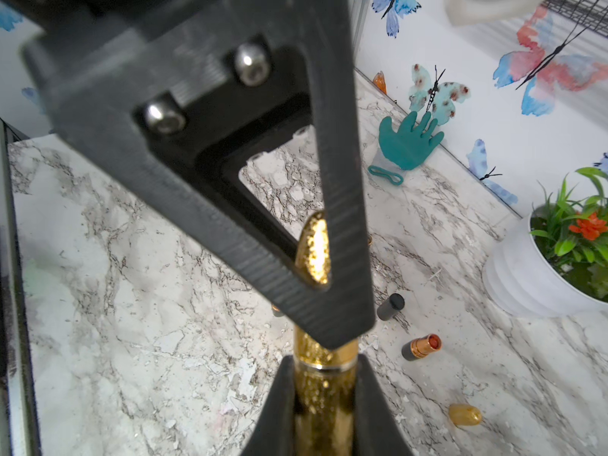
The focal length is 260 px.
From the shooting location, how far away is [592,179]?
0.833 feet

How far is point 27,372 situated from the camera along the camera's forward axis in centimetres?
27.5

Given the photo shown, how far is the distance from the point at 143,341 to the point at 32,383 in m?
0.098

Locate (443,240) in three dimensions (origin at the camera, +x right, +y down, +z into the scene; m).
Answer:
(0.232, 0.020, 0.412)

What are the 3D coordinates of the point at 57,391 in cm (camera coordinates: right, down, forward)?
(-24.5, 15.3, 26.9)

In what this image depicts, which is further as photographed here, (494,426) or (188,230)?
(494,426)

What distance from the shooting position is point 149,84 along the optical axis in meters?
0.046

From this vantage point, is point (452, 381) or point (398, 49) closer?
point (452, 381)

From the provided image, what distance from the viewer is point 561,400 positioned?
0.304 m

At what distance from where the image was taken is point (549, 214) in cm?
29.2

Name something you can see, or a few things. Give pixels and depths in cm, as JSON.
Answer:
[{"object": "uncapped lipstick", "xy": [421, 347], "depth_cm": 27.5}, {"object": "marble worktop", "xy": [148, 315], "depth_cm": 31.3}, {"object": "loose gold cap", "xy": [464, 415], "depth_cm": 26.7}, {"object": "white potted plant", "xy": [543, 276], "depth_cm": 27.6}, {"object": "gold lipstick", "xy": [321, 414], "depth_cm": 7.2}, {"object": "black cap", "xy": [390, 306], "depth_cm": 30.4}]

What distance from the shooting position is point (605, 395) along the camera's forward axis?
31.3 cm

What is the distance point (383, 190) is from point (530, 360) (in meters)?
0.307

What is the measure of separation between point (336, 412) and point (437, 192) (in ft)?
1.571

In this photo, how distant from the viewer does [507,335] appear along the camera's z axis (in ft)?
1.118

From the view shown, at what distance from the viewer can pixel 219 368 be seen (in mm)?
291

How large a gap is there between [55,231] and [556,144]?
0.763m

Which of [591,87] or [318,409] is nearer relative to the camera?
[318,409]
